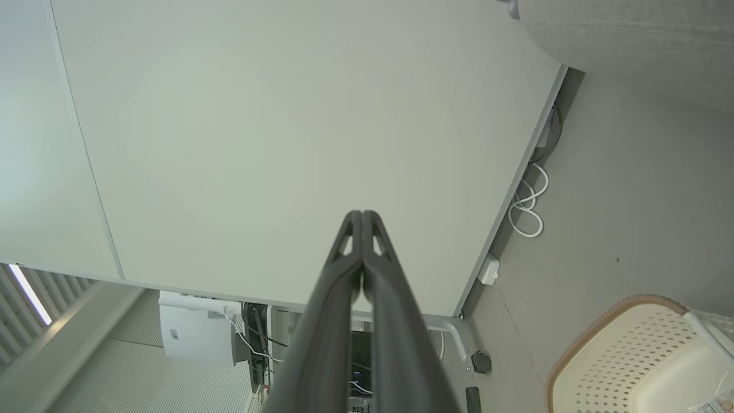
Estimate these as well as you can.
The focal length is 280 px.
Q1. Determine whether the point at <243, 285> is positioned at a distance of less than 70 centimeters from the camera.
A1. No.

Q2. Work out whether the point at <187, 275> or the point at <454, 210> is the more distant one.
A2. The point at <187, 275>.

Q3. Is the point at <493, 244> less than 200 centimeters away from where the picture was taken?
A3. Yes.

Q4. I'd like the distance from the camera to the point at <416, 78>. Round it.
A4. Roughly 64 centimeters.

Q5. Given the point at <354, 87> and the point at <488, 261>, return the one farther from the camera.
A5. The point at <488, 261>.

